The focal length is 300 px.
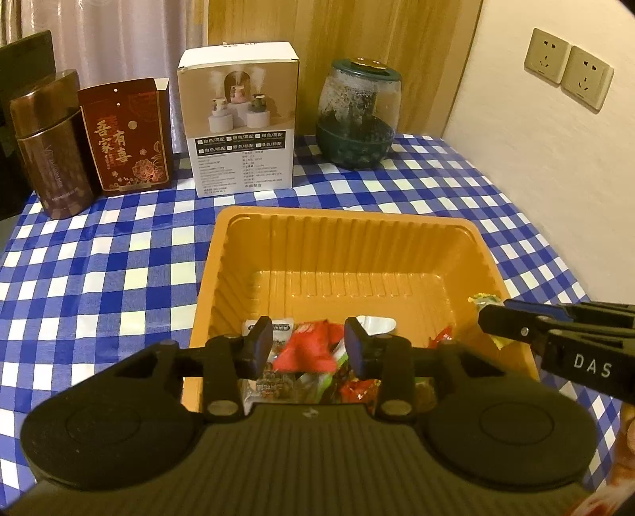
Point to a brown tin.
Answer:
(51, 147)

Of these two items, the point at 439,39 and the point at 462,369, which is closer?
the point at 462,369

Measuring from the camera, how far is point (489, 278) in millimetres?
255

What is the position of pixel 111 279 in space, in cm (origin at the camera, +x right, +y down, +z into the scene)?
(-22.1, 3.1, 27.6)

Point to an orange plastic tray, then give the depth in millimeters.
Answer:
(341, 238), 296 millimeters

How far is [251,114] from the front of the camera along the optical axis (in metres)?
0.314

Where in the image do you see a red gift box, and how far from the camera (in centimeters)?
(127, 135), 30.9 centimeters

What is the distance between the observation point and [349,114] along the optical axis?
38.6 cm

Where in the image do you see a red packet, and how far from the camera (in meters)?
(308, 349), 0.219 meters

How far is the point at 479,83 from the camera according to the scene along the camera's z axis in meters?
0.469

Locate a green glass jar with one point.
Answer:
(356, 114)

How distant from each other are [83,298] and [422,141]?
65.7 centimetres

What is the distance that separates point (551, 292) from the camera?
32.8cm

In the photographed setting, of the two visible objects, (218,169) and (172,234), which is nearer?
(172,234)

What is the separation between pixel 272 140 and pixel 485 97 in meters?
0.461

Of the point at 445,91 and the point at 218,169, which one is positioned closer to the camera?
the point at 218,169

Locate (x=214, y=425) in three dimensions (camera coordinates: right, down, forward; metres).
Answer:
(-0.020, 0.038, 0.053)

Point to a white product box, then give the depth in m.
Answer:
[242,118], 0.316 m

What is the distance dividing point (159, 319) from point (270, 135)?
24.6 cm

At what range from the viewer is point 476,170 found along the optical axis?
1.745ft

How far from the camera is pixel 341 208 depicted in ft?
1.296

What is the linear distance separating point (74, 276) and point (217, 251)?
7.96 inches

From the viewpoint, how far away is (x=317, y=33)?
0.375 meters
